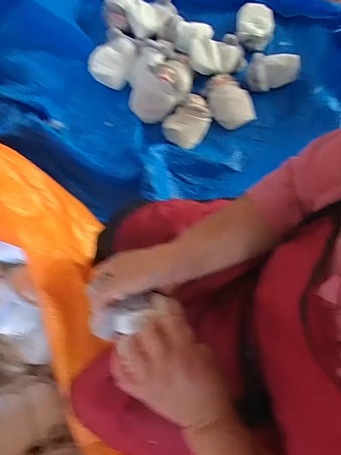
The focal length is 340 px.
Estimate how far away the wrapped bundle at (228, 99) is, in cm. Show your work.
Edge pixels: (218, 74), (237, 128)
True size ≈ 18.3 cm
Size in pixels = √((237 − 218)² + (128 − 74)²) = 57 px
Distance = focal length × true size ÷ size in pixels = 340 × 18.3 ÷ 57 = 109.2 cm
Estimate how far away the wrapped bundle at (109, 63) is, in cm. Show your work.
Edge pixels: (116, 36), (116, 90)
True size ≈ 17.8 cm
Size in pixels = 90 − 36 = 54 px
Distance = focal length × true size ÷ size in pixels = 340 × 17.8 ÷ 54 = 112.1 cm
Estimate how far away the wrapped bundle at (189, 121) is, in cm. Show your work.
Edge pixels: (166, 140), (206, 101)
True size ≈ 17.1 cm
Size in pixels = √((206 − 166)² + (140 − 101)²) = 56 px
Distance = focal length × true size ÷ size in pixels = 340 × 17.1 ÷ 56 = 103.8 cm
